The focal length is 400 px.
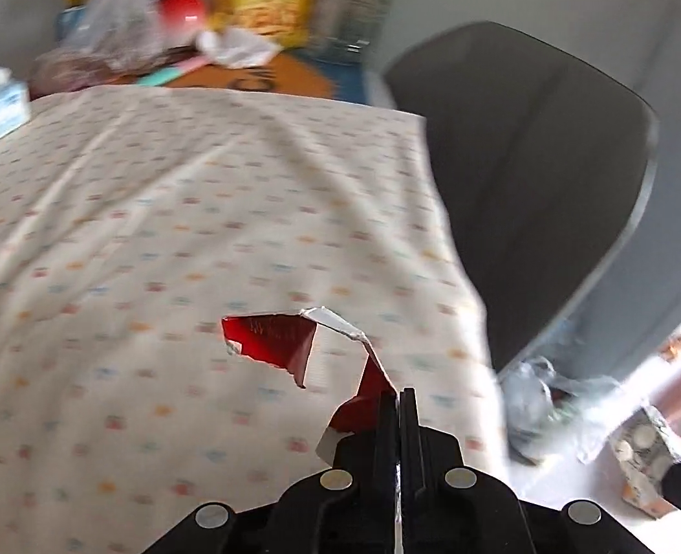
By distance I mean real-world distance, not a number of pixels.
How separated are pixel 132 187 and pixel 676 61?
3.672 feet

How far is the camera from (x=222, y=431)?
0.543ft

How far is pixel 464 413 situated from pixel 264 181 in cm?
22.6

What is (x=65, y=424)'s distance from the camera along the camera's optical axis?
148 mm

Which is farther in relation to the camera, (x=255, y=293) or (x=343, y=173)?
(x=343, y=173)

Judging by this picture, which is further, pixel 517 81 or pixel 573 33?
pixel 573 33

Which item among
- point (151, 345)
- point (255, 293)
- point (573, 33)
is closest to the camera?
point (151, 345)

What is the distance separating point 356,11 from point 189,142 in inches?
17.53

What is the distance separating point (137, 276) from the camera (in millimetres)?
220

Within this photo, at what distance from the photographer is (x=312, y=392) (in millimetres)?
188

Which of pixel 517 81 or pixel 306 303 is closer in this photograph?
pixel 306 303

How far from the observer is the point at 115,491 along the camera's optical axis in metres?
0.134

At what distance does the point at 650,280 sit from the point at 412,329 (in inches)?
35.00

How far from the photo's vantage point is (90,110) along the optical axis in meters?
0.364

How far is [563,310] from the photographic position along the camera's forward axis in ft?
1.587

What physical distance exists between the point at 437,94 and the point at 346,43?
189mm

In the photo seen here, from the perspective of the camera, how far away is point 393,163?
371 mm

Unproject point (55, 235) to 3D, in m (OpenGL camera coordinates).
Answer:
(-0.204, 0.032, -0.229)

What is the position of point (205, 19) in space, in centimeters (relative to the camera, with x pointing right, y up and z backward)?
(-23.8, 42.7, -53.6)

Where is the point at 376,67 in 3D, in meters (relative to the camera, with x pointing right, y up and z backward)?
(0.054, 0.380, -0.650)

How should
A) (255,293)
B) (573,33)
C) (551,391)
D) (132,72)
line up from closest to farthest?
(255,293), (132,72), (573,33), (551,391)

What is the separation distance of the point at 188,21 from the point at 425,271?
1.873ft

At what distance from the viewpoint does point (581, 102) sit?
480mm
